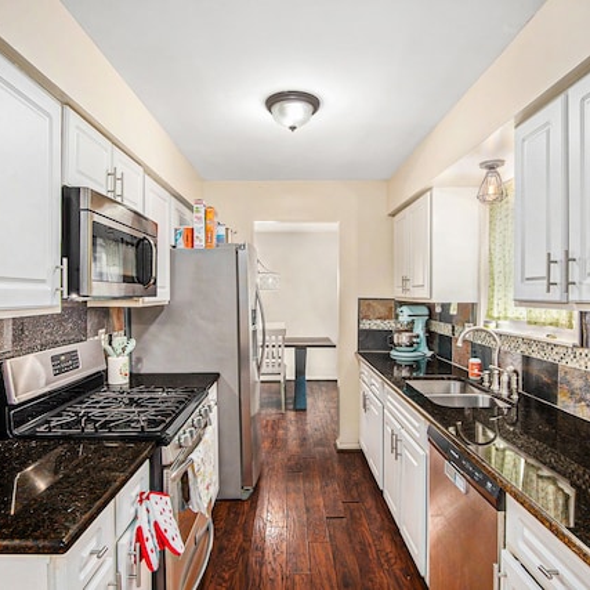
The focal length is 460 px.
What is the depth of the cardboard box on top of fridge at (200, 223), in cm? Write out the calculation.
Endpoints: (198, 199), (198, 248)
Actual size ≈ 33.9 cm
Size in pixels = 248 - 199 = 49 px
Distance = focal length × actual size / size in pixels = 460 × 33.9 / 49 = 318.2 cm
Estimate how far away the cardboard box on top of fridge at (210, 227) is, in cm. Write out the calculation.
Endpoints: (210, 205), (210, 248)
Actual size ≈ 29.1 cm
Size in pixels = 248 - 205 = 43 px
Distance = focal length × actual size / size in pixels = 460 × 29.1 / 43 = 311.3 cm
